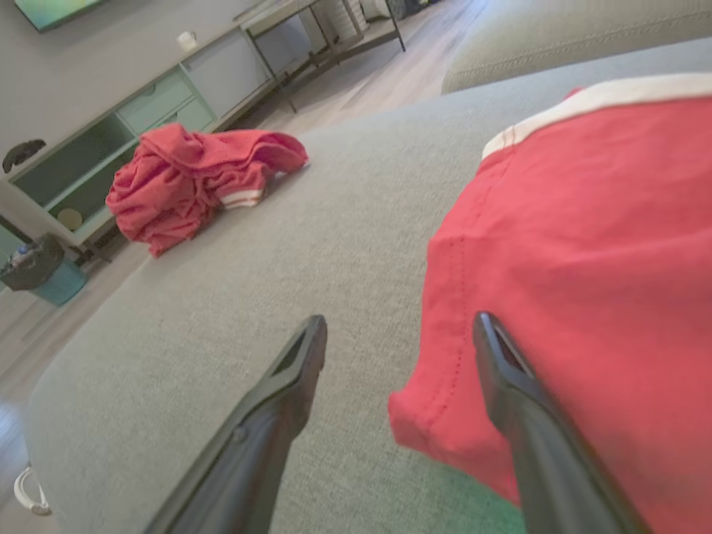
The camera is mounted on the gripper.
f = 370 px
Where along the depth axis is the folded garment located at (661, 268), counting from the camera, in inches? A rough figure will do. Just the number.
3
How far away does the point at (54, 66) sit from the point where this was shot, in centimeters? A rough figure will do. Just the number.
191
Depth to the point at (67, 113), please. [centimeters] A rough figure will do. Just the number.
194
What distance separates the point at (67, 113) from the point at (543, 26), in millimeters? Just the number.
2267
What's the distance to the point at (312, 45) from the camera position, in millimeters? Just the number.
2753
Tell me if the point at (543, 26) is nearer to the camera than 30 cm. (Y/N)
N
